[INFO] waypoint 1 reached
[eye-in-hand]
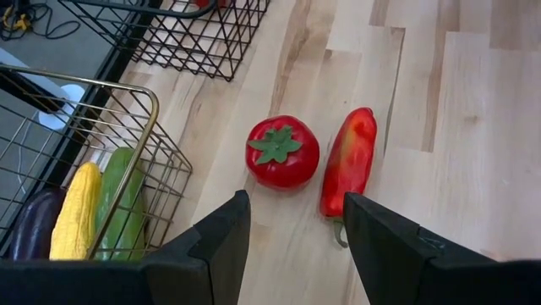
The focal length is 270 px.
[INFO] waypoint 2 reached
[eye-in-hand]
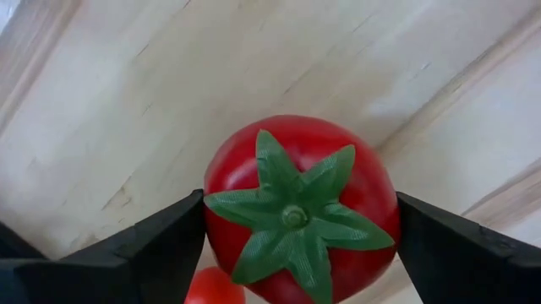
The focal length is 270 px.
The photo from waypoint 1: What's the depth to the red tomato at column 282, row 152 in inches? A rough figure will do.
About 9 inches from the camera.
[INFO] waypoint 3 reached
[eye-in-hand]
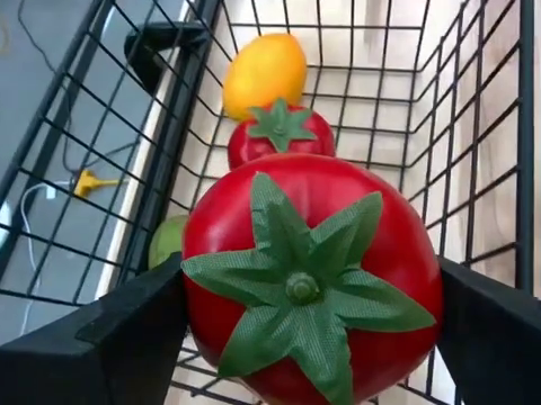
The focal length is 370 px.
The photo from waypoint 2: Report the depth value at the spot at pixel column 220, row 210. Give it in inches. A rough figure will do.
Approximately 3 inches.
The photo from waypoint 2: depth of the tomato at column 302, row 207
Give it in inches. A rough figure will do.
About 3 inches.
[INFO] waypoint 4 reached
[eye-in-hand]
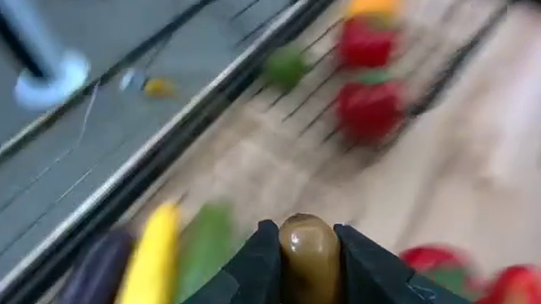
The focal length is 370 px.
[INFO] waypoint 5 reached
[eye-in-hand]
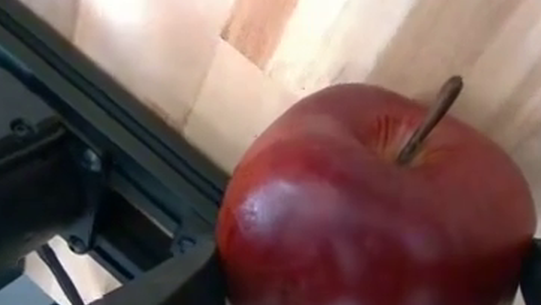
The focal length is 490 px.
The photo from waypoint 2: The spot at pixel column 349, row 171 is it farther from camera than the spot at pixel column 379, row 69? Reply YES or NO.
NO
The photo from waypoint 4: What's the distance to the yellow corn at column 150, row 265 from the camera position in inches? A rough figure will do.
It's about 11 inches away.
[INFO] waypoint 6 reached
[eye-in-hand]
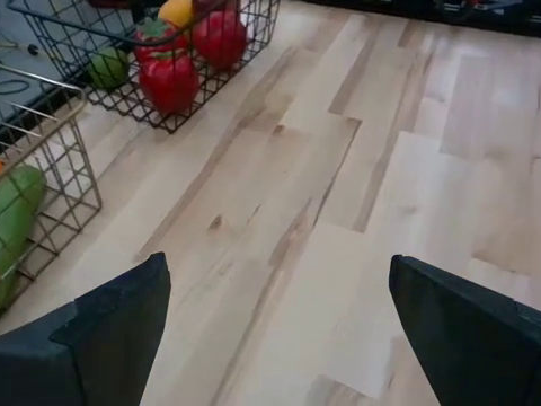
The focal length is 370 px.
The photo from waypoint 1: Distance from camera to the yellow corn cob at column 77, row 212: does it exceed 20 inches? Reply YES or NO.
NO
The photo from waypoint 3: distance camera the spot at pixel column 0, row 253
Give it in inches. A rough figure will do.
Around 53 inches.
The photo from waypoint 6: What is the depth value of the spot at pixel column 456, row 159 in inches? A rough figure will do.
Somewhere near 15 inches.
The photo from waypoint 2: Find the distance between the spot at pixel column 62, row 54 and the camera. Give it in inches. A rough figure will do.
The spot at pixel column 62, row 54 sits about 5 inches away.
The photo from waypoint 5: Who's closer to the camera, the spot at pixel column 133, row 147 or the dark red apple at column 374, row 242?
The dark red apple at column 374, row 242 is the nearer one.
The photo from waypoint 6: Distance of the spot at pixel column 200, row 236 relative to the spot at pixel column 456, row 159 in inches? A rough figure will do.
Just about 11 inches.
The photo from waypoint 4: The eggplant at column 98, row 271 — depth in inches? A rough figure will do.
Approximately 11 inches.
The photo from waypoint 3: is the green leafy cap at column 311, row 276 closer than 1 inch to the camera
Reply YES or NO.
NO
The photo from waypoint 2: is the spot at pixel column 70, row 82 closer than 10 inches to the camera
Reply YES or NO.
YES
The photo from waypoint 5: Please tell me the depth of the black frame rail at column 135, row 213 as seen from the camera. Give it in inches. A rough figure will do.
The black frame rail at column 135, row 213 sits about 7 inches away.
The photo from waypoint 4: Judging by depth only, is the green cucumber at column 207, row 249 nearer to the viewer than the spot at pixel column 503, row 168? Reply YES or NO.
YES
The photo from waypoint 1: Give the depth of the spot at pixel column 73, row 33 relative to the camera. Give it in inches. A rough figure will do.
The spot at pixel column 73, row 33 sits about 74 inches away.
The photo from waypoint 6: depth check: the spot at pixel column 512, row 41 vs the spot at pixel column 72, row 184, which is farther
The spot at pixel column 512, row 41 is the more distant one.
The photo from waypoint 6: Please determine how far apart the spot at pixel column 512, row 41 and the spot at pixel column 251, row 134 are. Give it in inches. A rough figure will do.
Roughly 17 inches.
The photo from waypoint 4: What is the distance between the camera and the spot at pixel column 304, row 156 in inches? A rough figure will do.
Close to 15 inches.
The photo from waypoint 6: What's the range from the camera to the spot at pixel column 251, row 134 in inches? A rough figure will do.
The depth is 16 inches.
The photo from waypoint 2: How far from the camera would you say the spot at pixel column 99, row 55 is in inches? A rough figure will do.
5 inches, roughly.
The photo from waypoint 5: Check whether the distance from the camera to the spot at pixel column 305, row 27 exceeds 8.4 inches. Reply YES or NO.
NO
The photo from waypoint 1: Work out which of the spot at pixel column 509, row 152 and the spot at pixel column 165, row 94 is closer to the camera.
The spot at pixel column 509, row 152 is nearer.
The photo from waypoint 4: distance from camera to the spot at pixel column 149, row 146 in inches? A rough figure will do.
15 inches from the camera.
